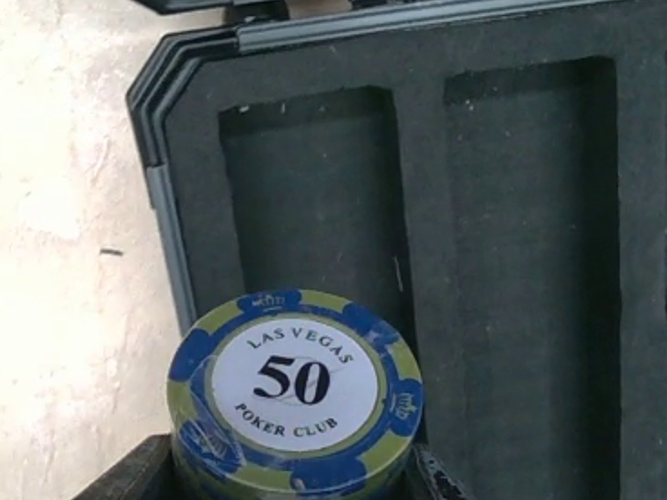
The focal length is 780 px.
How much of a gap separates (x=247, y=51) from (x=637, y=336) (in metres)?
0.119

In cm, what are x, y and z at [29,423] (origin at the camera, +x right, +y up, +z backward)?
(-9.8, -5.6, -24.7)

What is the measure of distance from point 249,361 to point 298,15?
0.289ft

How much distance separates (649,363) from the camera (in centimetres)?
20.2

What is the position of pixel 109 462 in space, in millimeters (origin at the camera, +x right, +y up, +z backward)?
(-74, -71, -253)

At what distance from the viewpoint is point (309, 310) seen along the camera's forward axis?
130 millimetres

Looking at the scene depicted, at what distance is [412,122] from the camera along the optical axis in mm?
182

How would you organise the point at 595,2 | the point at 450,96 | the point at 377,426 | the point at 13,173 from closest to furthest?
the point at 377,426
the point at 595,2
the point at 450,96
the point at 13,173

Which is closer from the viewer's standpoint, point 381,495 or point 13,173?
point 381,495

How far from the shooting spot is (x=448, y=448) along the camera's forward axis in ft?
0.663

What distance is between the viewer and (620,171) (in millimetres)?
189

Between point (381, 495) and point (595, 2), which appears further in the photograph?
point (595, 2)

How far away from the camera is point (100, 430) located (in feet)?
0.819

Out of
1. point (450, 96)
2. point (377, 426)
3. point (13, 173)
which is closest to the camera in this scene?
point (377, 426)

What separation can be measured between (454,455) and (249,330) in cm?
9.8

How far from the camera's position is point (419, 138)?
183 mm

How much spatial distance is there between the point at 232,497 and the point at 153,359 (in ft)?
0.471

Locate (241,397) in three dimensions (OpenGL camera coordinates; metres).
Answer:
(-0.014, -0.022, -0.116)

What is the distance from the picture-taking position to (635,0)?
0.594ft

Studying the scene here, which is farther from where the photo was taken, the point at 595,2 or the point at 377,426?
the point at 595,2

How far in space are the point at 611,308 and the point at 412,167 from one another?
0.066m

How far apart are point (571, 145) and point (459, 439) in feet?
0.268

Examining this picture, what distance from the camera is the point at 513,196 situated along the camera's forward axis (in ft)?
0.688
